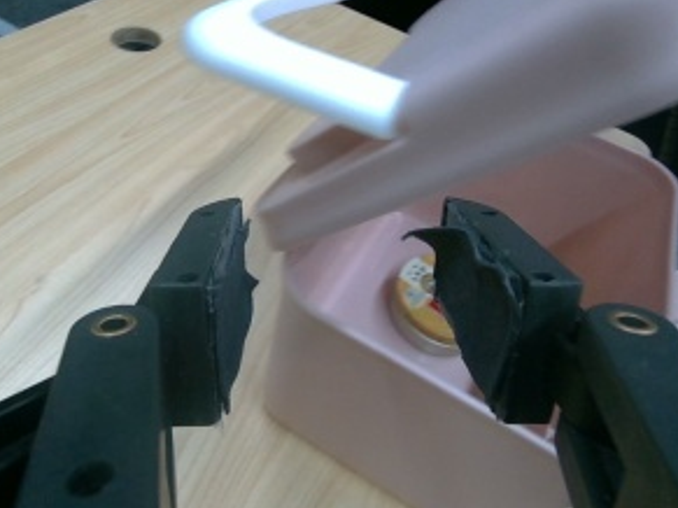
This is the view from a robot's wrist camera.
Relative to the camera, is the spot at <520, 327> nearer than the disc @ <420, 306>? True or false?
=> true
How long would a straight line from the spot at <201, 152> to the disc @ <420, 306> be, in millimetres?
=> 221 millimetres
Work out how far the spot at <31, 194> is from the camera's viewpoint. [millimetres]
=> 350 millimetres
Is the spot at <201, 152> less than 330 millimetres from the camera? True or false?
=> false
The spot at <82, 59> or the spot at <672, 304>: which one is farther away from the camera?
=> the spot at <82, 59>
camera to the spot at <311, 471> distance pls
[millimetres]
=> 278 millimetres
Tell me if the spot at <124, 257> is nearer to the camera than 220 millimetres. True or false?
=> false
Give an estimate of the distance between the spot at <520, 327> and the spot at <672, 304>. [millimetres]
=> 198 millimetres
